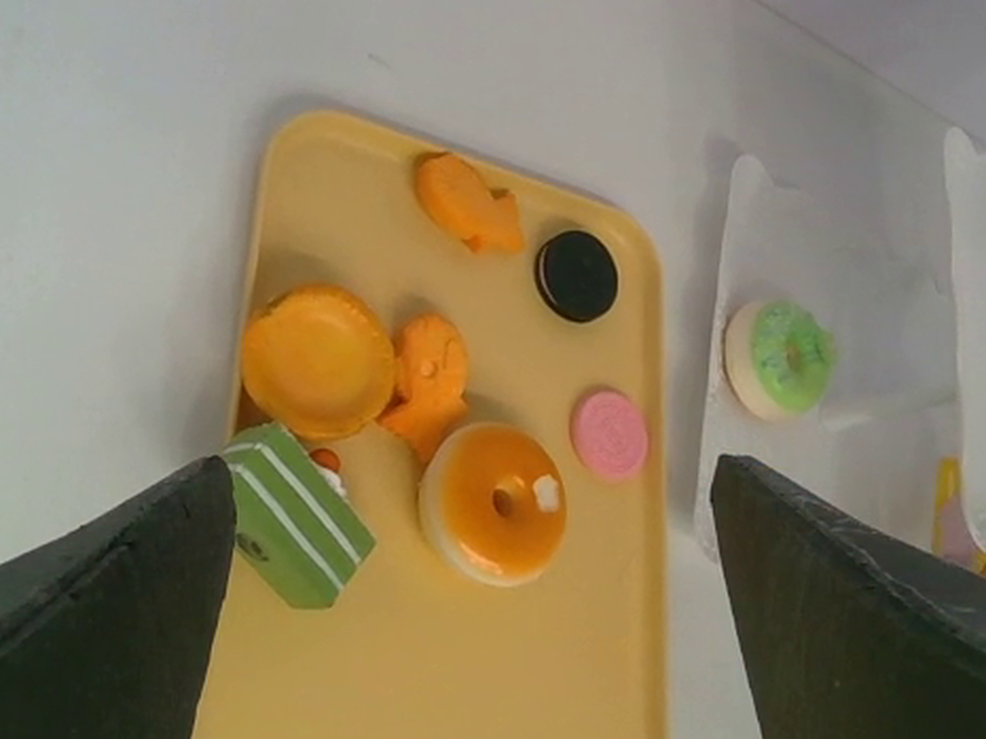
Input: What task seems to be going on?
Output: Toy food seems to be being moved between a tray and a white container.
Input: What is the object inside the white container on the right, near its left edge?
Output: A toy donut with green icing
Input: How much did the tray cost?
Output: Can't tell from the photo
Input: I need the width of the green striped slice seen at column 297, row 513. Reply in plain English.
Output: Maybe 4.0 centimetres.
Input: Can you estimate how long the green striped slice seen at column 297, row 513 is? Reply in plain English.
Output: close to 6.8 centimetres
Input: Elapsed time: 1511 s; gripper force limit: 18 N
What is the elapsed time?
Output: 1511 s
